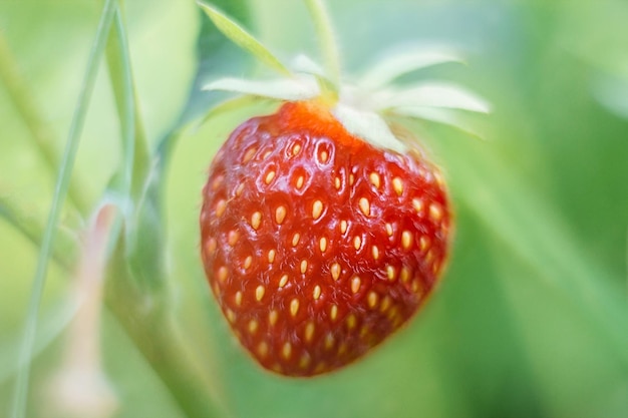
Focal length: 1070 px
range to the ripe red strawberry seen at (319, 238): 89 mm
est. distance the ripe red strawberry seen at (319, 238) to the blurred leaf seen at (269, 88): 13 mm
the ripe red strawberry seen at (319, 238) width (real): 21 mm
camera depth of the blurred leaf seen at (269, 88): 88 mm
